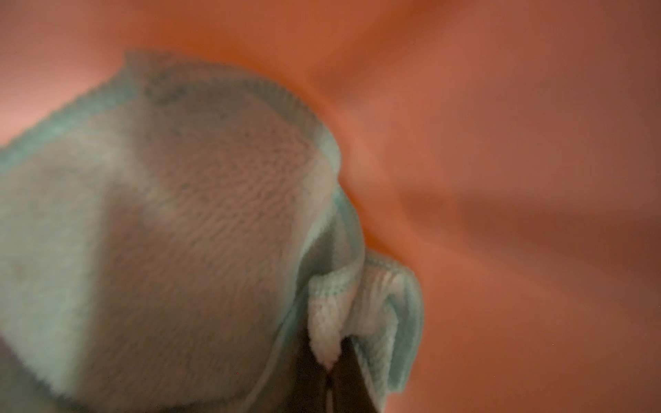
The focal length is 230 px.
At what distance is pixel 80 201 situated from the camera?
66 millimetres

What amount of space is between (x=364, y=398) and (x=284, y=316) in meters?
0.039

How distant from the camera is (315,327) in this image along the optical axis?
0.072 m

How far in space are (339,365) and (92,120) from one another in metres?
0.097

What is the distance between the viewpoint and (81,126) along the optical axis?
65 mm

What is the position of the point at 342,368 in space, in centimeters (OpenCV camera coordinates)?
(0.5, 4.6, 6.8)

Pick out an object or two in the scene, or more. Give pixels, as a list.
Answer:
- pale mint-green cloth [178, 232]
- orange-pink inner wall [501, 179]

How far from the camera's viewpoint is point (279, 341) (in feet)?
0.279

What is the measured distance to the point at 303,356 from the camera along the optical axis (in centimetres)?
7.3

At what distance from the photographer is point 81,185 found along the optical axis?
0.065 metres

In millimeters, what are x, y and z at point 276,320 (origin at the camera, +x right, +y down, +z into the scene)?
(-19, 41, 87)

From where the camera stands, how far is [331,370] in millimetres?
70

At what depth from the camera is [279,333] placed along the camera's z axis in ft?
0.284
